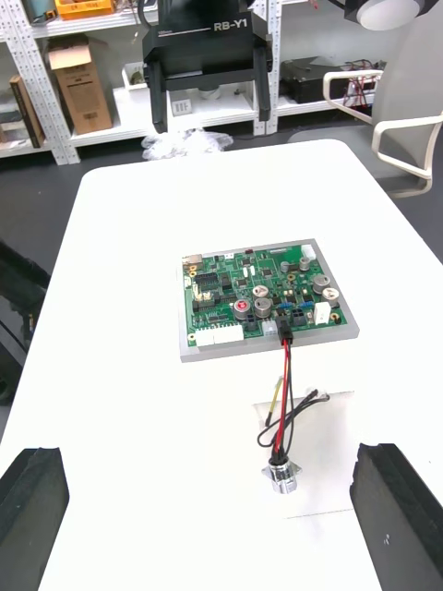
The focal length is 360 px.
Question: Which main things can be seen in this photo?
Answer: A green circuit board, a cable with a metal connector, a white table, a chair, shelves with boxes, and black robot parts are in view.

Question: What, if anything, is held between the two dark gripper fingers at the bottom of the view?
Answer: The gripper is open and isn't holding anything.

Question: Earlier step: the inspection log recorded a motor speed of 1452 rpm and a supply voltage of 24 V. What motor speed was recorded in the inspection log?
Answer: 1452 rpm

Question: In terms of distance to the camera, which is greater: the spot at pixel <21, 102> or the board seen at <262, 300>?
Answer: the spot at pixel <21, 102>

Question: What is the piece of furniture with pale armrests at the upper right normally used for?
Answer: Sitting on

